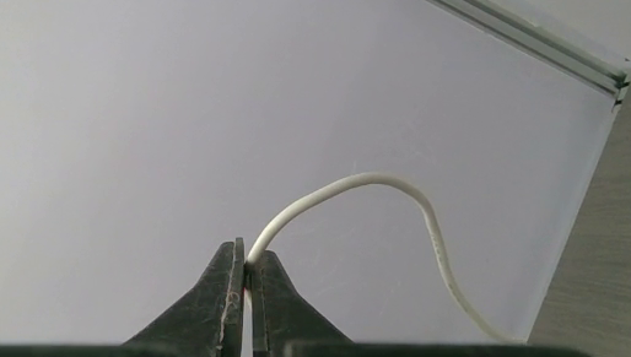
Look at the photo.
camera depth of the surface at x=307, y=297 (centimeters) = 75.3
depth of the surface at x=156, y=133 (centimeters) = 72.8
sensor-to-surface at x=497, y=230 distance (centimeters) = 82.2
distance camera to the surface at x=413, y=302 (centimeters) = 78.5
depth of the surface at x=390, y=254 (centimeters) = 78.4
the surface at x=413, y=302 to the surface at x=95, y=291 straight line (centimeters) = 45.2
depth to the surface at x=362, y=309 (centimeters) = 76.8
